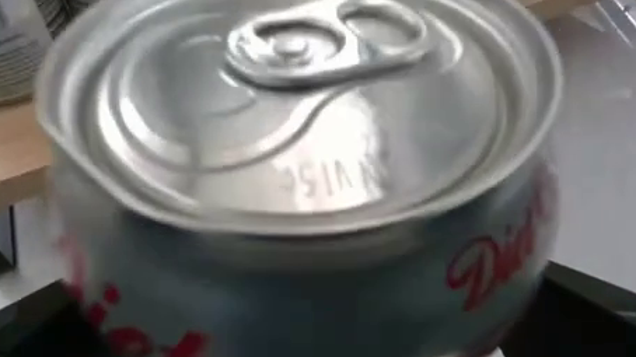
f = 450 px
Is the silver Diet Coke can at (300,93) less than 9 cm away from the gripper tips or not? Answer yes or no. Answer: yes
